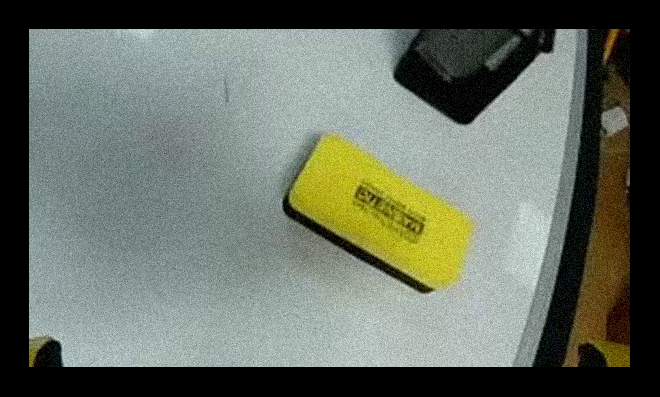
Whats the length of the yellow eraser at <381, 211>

11.7 cm

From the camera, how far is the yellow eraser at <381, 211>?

26.7 cm

